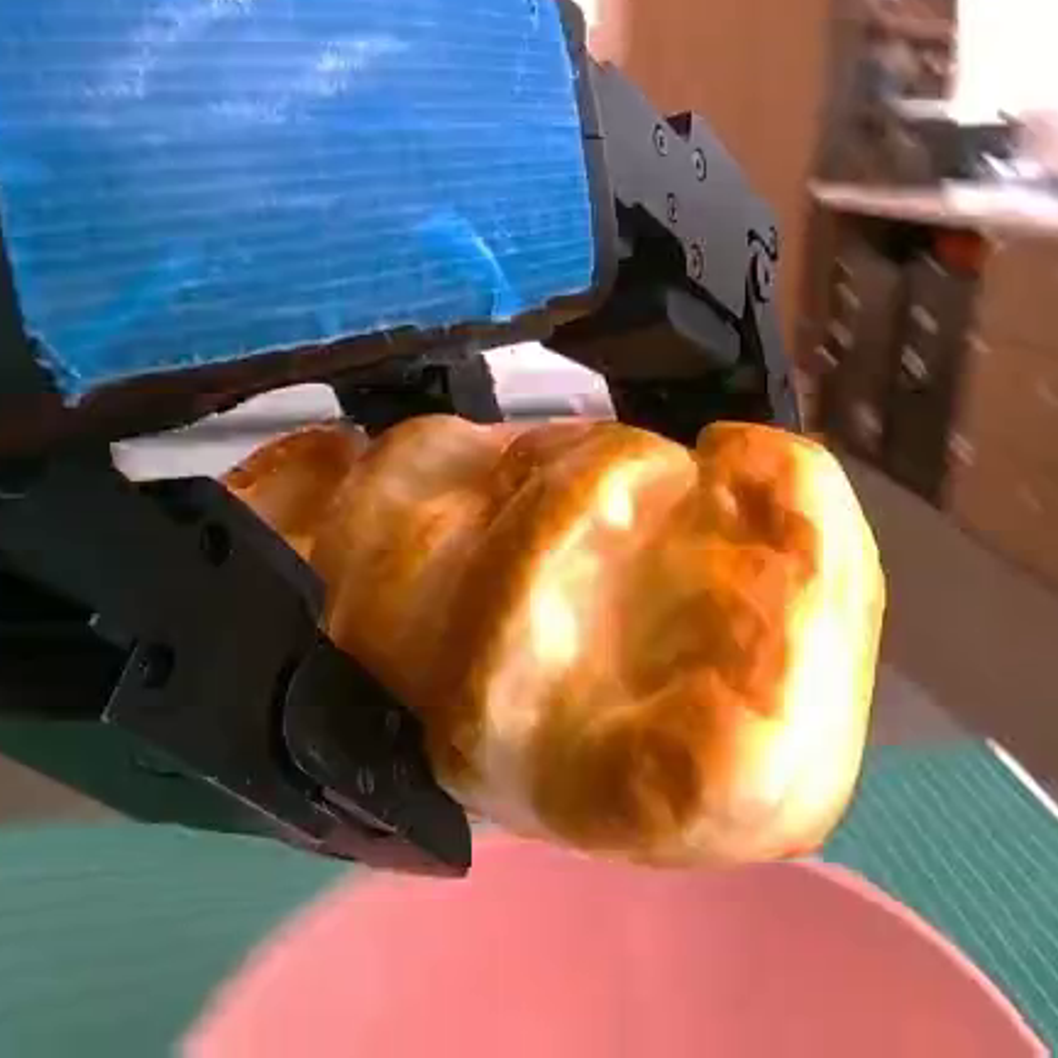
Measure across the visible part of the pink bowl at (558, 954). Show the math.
Physical size ≈ 17.5 cm
Opposite edges: (265, 946), (951, 946)
Size in pixels = 951 - 265 = 686 px
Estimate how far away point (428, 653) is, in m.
0.110
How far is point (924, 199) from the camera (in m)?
2.761
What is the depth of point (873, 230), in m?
2.996
